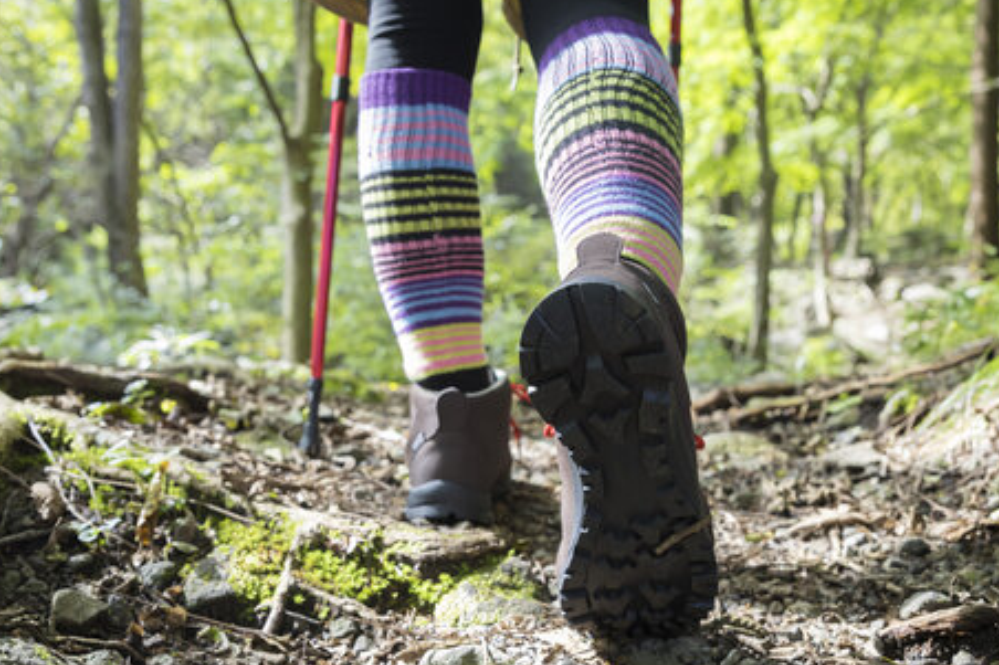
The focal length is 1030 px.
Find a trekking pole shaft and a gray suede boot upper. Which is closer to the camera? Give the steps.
Trekking pole shaft: at (330, 233), depth ≈ 124.0 cm
Gray suede boot upper: at (458, 451), depth ≈ 92.5 cm
Compare the depths: 92.5 < 124.0
Answer: gray suede boot upper
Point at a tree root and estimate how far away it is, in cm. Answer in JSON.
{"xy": [85, 383], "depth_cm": 116.9}
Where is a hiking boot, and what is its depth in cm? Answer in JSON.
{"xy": [624, 447], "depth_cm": 65.7}
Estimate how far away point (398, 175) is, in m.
0.882
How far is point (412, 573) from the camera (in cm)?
86.0
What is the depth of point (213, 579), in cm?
81.7
